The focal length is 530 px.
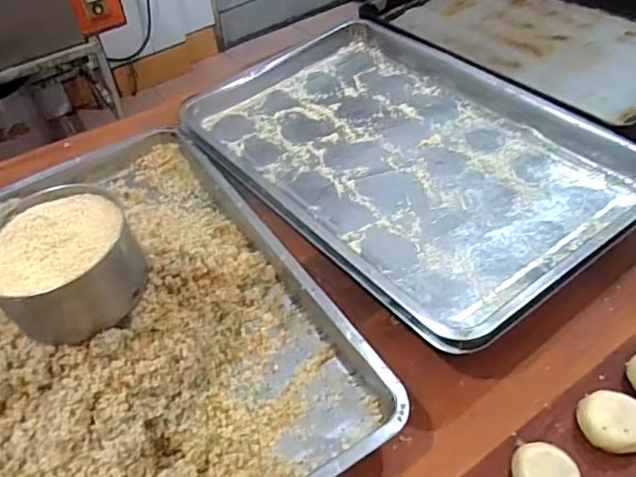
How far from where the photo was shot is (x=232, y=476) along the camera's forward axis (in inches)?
18.97

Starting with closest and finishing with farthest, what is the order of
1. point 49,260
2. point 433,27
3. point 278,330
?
point 49,260 < point 278,330 < point 433,27

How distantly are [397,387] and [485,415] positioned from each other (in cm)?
9.4

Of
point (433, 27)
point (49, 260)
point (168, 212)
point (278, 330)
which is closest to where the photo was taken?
point (49, 260)

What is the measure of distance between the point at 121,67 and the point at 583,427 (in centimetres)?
212.2

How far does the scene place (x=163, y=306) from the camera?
516 mm

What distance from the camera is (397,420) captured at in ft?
1.530

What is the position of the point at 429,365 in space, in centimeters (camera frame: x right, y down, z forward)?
(11.6, 13.2, 56.0)

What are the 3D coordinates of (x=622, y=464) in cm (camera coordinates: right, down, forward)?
(26.2, 19.5, 47.2)

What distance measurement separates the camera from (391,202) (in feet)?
2.287

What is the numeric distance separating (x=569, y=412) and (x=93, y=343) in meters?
0.445

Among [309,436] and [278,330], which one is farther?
[278,330]

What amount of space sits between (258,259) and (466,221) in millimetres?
259

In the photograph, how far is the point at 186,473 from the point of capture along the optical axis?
474mm

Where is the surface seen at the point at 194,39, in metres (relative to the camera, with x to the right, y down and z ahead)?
(-0.558, -0.896, 2.370)

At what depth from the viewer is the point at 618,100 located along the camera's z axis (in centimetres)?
89.1

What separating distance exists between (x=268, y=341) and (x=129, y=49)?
1893 millimetres

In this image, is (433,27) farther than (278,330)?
Yes

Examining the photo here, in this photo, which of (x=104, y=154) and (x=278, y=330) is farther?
(x=104, y=154)

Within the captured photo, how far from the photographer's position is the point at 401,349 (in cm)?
57.2

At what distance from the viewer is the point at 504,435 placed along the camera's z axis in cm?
49.9

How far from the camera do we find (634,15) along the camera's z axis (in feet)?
3.494

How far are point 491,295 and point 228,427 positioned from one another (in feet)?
1.001
